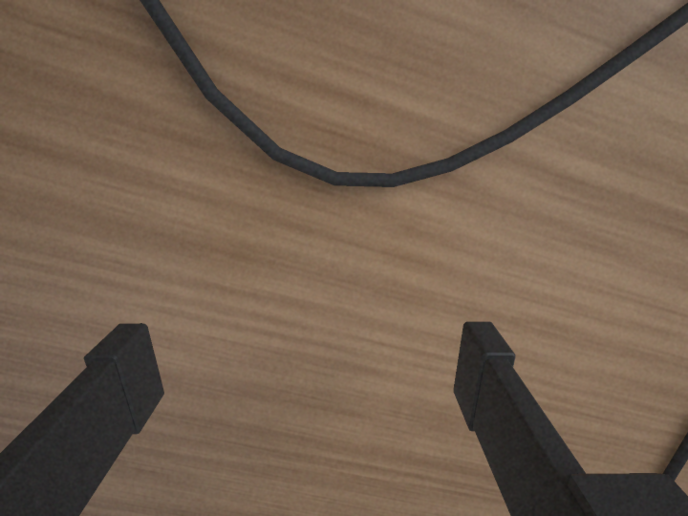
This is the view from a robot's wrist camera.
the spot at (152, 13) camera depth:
95 mm
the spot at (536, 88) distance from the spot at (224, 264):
119 mm
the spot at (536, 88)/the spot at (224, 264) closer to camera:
the spot at (536, 88)
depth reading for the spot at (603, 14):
100 mm
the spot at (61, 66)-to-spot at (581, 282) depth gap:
28 mm
